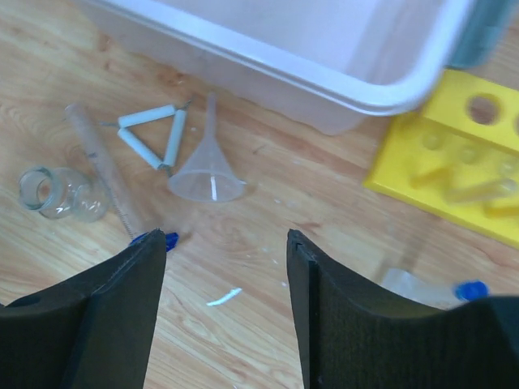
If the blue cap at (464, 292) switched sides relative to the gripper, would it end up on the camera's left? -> yes
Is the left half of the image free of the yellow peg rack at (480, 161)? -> yes
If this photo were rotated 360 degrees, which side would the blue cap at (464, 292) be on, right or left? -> right
